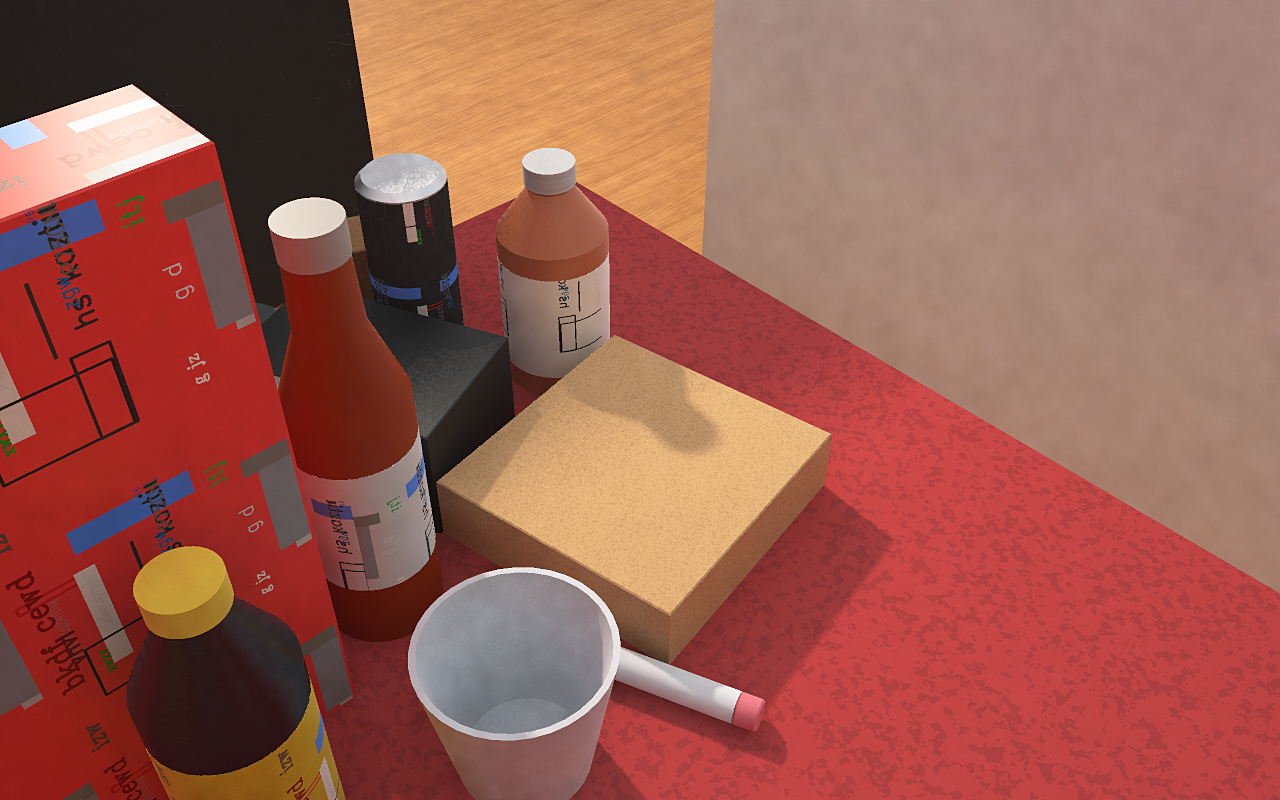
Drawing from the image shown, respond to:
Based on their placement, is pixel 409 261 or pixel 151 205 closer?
pixel 151 205

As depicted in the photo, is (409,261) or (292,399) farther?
(409,261)

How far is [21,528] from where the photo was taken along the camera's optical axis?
1.294 ft

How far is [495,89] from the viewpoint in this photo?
7.975 feet

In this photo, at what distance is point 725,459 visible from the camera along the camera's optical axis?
2.095 feet

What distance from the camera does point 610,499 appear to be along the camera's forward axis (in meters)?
0.61

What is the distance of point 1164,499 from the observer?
871 millimetres

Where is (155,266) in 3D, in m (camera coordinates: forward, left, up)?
(0.382, 0.156, 0.043)

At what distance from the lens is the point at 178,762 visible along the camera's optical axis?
419mm

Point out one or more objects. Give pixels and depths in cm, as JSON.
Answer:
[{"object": "box", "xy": [638, 489], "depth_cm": 62.1}, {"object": "can", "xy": [410, 235], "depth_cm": 68.0}]

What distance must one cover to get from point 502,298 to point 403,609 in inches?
8.38

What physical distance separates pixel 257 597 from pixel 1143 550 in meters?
0.46

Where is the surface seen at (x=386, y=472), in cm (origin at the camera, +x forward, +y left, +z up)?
(52.7, 11.3, -3.2)

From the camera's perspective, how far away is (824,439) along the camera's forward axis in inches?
25.63

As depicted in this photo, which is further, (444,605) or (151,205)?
(444,605)

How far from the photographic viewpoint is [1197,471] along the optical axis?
839 mm

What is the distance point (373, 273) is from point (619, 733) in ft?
1.03

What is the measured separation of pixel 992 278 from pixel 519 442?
0.43m
